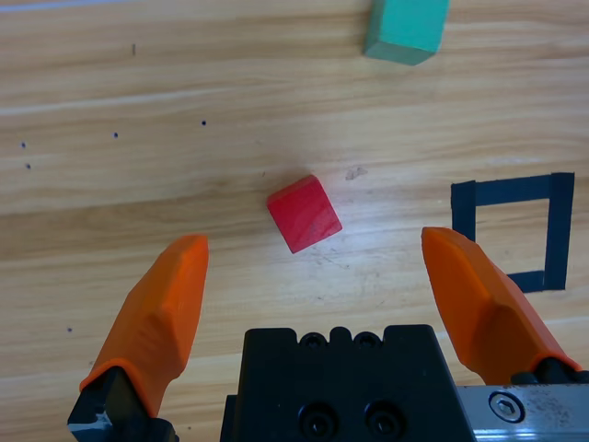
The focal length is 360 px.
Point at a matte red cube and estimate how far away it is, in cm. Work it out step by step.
Location: (301, 211)
Edge pixels: (278, 226), (329, 201)
Span in the image = sqrt((329 - 278)^2 + (226 - 201)^2) = 57 px
Physical span ≈ 3.9 cm
Distance = focal length * physical span / span in the image = 360 * 3.9 / 57 = 24.6 cm
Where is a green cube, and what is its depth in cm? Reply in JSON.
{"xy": [406, 31], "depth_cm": 22.6}
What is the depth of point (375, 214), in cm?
29.1
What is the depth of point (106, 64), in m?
0.259
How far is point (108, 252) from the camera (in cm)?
28.8
